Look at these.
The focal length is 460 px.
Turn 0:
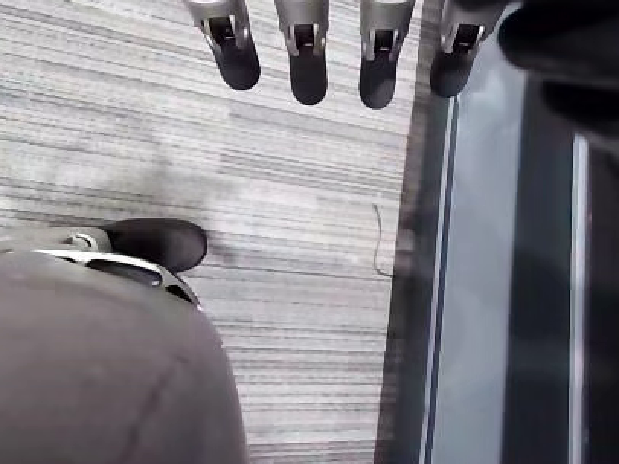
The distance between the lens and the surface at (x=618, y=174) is 74 millimeters.
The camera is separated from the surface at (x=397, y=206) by 654 millimeters.
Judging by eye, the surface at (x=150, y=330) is 164 millimeters from the camera.
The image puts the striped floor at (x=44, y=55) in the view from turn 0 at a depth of 558 millimeters.
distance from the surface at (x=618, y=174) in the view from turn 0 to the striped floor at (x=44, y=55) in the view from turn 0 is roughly 629 millimeters
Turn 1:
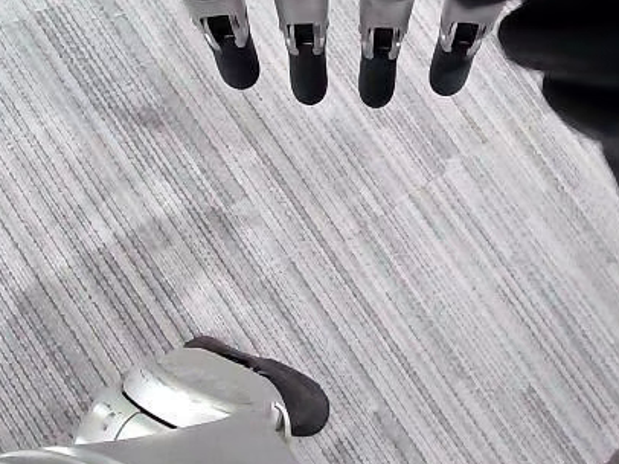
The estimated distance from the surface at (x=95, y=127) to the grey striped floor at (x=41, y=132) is 57 millimeters.
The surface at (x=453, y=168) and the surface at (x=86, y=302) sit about 503 millimeters from each other.
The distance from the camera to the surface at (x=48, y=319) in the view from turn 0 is 145 millimeters.
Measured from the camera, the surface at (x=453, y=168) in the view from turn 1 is 661 millimeters away.
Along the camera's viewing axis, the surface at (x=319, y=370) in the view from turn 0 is 631 millimeters out.
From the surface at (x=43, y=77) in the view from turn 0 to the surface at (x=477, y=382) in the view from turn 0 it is 612 millimeters.
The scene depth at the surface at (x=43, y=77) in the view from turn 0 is 558 millimeters.
